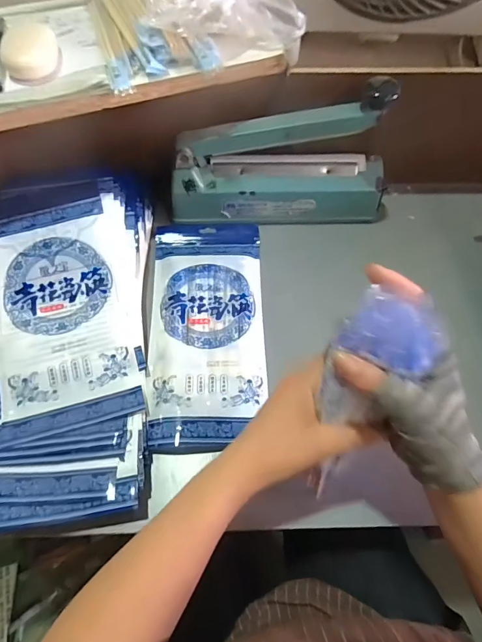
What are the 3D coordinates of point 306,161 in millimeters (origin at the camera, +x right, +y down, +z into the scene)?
(91, -221, 545)

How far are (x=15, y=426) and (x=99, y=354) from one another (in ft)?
0.36

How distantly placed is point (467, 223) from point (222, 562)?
1.894 feet

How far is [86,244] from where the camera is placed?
1.603ft

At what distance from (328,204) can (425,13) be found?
0.841 feet

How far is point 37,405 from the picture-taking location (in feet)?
1.41

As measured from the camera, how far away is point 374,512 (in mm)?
401

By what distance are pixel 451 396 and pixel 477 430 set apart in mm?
328

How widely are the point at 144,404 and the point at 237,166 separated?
0.34 metres

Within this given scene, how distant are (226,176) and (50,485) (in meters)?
0.43

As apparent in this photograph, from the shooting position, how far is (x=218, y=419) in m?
0.43

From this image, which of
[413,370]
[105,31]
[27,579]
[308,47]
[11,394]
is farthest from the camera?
[27,579]

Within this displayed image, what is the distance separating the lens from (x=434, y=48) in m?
0.55

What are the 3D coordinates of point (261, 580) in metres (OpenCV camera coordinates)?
(0.026, 0.335, 0.509)

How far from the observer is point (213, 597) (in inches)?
19.30

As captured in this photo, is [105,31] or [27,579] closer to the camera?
[105,31]

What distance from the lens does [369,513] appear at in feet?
1.32

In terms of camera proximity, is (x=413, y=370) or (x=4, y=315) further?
(x=4, y=315)

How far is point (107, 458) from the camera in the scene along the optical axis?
0.40 m

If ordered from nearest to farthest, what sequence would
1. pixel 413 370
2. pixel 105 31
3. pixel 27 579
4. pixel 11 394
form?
pixel 413 370 → pixel 11 394 → pixel 105 31 → pixel 27 579

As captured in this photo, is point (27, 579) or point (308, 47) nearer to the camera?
point (308, 47)

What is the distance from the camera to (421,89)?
630mm

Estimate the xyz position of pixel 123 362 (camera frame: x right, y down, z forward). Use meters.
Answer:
(-0.133, 0.048, 0.446)
